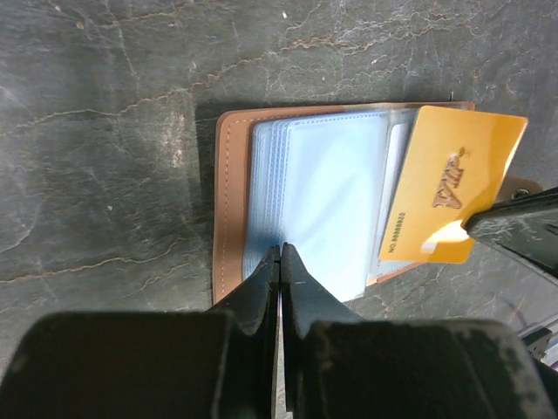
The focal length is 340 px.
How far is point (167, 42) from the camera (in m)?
0.11
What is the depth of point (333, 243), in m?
0.16
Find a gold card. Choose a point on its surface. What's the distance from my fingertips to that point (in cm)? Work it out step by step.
Where the fingertips would meet: at (279, 255), depth ≈ 14.9 cm
Gold card: at (459, 153), depth ≈ 16.7 cm
Forward = object depth - fingertip depth = 16.7 - 14.9 = 1.8 cm
Right of the fingertips ≈ 8.8 cm
Down from the fingertips ≈ -4.8 cm
Total distance = √(forward² + right² + down²) = √(1.8² + 8.8² + (-4.8)²) = 10.2 cm
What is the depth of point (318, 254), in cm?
16.1
